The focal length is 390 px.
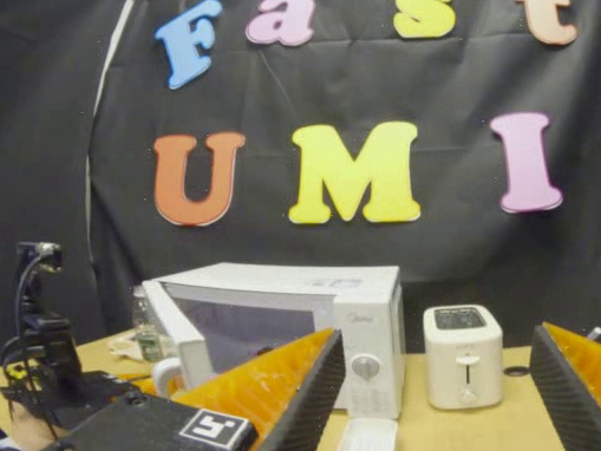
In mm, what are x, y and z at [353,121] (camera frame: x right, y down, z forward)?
(144, -338, 1040)

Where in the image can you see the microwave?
(287,280)

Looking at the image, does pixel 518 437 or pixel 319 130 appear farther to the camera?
pixel 319 130

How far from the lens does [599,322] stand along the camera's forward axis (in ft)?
2.499

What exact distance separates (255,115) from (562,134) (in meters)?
0.890

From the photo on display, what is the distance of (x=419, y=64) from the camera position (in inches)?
38.28

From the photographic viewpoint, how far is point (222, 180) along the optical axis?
111.3 centimetres

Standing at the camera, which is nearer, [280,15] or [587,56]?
[587,56]

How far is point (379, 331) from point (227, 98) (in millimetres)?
925

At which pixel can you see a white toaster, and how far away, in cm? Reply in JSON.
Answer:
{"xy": [462, 358], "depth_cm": 52.6}

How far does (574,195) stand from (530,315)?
39.6cm

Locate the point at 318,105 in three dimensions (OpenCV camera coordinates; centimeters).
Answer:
(3.9, -39.6, 106.8)

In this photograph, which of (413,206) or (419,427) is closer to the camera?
(419,427)

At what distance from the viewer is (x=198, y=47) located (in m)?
1.151

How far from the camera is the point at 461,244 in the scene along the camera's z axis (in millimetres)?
914

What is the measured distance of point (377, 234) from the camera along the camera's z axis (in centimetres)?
100.6

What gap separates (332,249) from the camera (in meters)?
1.042

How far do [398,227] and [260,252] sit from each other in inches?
15.73

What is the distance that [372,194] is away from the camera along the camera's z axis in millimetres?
1013
